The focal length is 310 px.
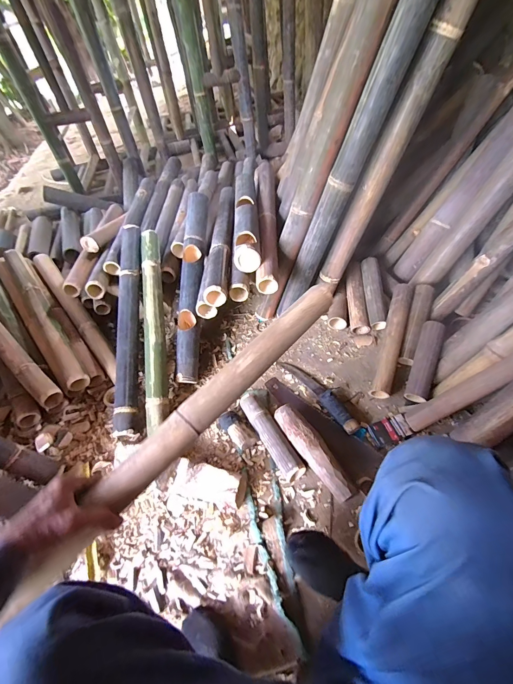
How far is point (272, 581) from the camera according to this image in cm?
61.3

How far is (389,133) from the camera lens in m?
0.712

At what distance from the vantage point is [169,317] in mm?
1137

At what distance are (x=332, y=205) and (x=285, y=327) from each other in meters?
0.450

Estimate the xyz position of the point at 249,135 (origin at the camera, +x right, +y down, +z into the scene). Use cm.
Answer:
(-4.1, -116.8, 177.8)

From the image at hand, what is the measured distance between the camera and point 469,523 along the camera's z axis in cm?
22.0

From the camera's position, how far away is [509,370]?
67.4cm

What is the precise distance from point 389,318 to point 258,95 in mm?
1593

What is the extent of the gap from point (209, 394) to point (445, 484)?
12.19 inches

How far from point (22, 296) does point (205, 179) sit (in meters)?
0.852

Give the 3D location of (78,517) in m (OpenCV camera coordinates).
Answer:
(-0.207, 0.203, 0.365)

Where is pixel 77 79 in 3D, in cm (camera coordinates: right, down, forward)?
(-75.4, -110.6, 132.5)

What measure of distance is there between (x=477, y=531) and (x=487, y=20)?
1.354 m

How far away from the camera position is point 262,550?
0.646 m

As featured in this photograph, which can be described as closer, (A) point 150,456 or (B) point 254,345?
(A) point 150,456

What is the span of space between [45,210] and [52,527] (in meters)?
1.929

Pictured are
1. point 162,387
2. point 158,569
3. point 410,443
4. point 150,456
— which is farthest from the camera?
point 162,387

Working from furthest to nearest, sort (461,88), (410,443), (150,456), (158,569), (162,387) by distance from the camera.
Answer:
(461,88), (162,387), (158,569), (150,456), (410,443)

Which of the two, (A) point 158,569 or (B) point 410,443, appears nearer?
(B) point 410,443

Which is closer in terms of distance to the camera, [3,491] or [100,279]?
[3,491]

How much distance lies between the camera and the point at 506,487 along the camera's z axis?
0.757 feet

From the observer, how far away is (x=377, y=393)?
0.827m

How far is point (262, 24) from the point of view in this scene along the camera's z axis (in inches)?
60.08
